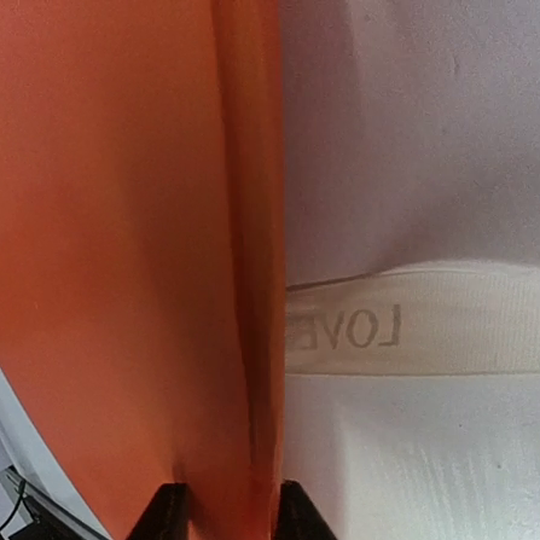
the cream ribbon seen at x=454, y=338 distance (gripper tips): 64 mm
